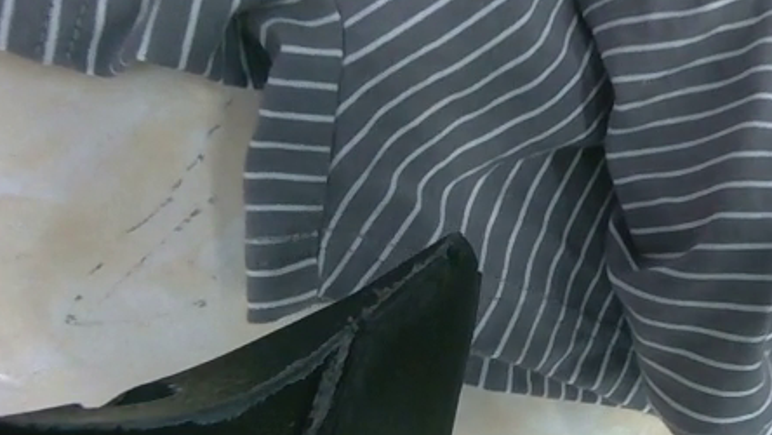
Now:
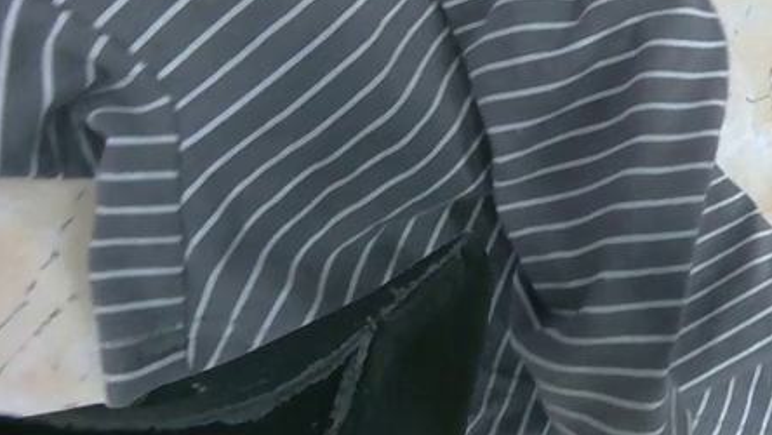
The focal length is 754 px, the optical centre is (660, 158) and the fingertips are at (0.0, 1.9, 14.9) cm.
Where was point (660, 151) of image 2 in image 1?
out of view
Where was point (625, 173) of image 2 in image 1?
[742, 126]
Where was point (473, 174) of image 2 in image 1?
[586, 123]
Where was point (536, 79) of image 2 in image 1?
[664, 35]
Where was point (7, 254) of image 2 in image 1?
[160, 151]
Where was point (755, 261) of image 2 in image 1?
out of view
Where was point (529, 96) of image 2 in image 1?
[656, 51]
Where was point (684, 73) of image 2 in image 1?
out of view
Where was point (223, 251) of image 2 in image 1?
[365, 166]
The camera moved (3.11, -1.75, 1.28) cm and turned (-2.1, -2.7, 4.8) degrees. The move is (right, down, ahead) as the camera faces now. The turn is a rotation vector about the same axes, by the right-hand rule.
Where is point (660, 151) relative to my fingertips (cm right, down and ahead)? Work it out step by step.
Match in image 1: out of view, so can't triangulate
Estimated depth ≈ 14.6 cm
Right of the camera = (x - centre x) · depth / focal length = (660 - 660) · 14.6 / 754 = 0.0 cm
Down from the camera = (y - centre y) · depth / focal length = (151 - 158) · 14.6 / 754 = -0.1 cm
From the fingertips = (right, down, depth) - fingertips = (0.0, -0.1, 14.6) - (0.0, 1.9, 14.9) = (0.0, -2.0, -0.3) cm
Between the fingers? maybe
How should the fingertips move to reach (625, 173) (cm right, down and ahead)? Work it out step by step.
Match in image 1: (742, 126)
Lens distortion: small
With the camera's turn undone = (742, 126) rotated by (2.1, 2.7, -4.8) degrees = (774, 90)
Shift in x = 774 - 625 = 149 px
Pixels from centre = 774 - 660 = 114 px
Depth = (focal length · move right - pixels from centre · move ahead) / shift = (754 · 3.11 - 114 · 1.28) / 149 = (2344.94 - 145.92) / 149 = 2199.02 / 149 = 14.8 cm
Right of the camera = (x - centre x) · depth / focal length = (625 - 660) · 14.8 / 754 = -0.7 cm
Down from the camera = (y - centre y) · depth / focal length = (173 - 158) · 14.8 / 754 = 0.3 cm
From the fingertips = (right, down, depth) - fingertips = (-0.7, 0.3, 14.8) - (0.0, 1.9, 14.9) = (-0.7, -1.6, -0.1) cm
Between the fingers? maybe
